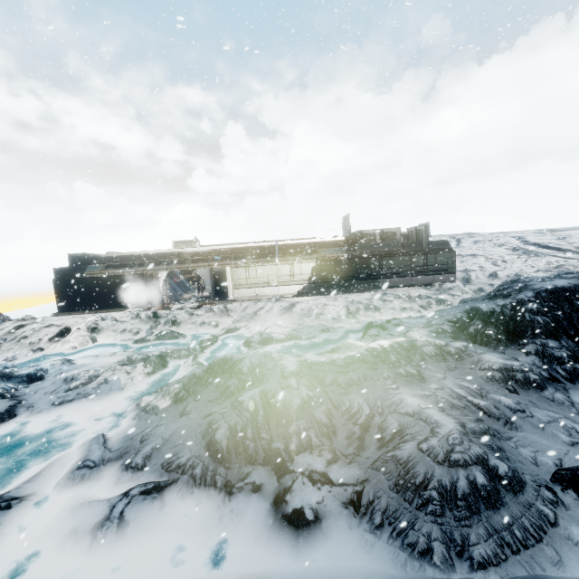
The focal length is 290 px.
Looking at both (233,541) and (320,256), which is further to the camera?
(320,256)

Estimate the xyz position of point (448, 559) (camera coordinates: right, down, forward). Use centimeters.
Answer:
(227, 386, 413)

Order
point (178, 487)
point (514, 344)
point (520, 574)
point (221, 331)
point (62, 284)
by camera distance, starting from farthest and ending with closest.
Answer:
point (62, 284), point (221, 331), point (514, 344), point (178, 487), point (520, 574)

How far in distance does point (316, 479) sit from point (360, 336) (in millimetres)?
11260

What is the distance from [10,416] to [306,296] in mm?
17975

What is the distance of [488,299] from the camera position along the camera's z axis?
17797 mm

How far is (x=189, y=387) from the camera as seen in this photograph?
28.7 feet

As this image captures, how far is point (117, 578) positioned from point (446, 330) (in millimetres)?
11763

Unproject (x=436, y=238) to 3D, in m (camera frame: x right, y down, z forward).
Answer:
(24.63, -8.56, 48.50)

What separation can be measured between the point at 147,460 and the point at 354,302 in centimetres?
1578

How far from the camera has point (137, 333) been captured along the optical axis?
18.1m

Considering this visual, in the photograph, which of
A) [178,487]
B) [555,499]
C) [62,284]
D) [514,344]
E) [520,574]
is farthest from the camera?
[62,284]

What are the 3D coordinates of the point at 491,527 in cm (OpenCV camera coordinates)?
(306, 360, 438)

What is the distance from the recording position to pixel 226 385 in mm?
8109

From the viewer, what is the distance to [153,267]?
23.8 metres

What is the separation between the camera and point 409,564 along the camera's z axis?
4211mm

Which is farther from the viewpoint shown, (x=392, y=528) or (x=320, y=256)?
(x=320, y=256)

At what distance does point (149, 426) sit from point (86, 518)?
8.38ft

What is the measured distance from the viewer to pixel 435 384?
780 cm

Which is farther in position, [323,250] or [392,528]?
[323,250]

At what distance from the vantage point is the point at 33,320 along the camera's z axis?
818 inches

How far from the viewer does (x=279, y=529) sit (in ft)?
15.9

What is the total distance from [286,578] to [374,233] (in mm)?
23725
